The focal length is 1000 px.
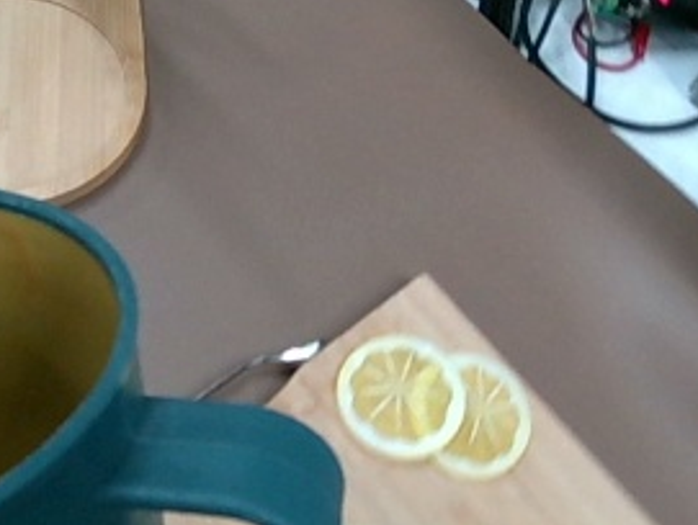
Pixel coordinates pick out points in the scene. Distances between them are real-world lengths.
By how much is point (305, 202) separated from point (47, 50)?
0.153 meters

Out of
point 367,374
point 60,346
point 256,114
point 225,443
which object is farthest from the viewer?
point 256,114

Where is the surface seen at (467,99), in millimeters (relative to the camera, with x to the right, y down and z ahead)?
(67, -92, 562)

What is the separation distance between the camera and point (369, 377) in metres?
0.455

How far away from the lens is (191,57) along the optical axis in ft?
1.777

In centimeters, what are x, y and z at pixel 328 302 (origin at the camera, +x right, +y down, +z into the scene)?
(-1.0, 1.9, 49.1)

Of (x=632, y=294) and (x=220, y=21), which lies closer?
(x=632, y=294)

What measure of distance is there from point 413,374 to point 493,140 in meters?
0.159

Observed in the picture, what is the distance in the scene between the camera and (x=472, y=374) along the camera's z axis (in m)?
0.465

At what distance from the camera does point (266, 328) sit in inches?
18.88

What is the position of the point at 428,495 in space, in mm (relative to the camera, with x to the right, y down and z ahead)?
(35, 103, 440)

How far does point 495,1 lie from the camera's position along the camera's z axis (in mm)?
594

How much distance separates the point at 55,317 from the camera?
0.157 meters

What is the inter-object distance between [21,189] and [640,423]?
0.317 m

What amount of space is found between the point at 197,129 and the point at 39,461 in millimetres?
424

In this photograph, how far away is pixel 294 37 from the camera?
56.1 centimetres

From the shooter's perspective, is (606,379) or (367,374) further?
(606,379)

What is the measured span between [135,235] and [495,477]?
0.206 m

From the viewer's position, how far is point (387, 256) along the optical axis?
0.508m

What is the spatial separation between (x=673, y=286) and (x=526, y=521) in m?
0.157

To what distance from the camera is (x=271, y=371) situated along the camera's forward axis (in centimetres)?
46.6

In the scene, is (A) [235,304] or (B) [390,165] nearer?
(A) [235,304]

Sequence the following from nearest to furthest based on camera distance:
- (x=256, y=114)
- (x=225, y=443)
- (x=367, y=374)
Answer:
(x=225, y=443) < (x=367, y=374) < (x=256, y=114)
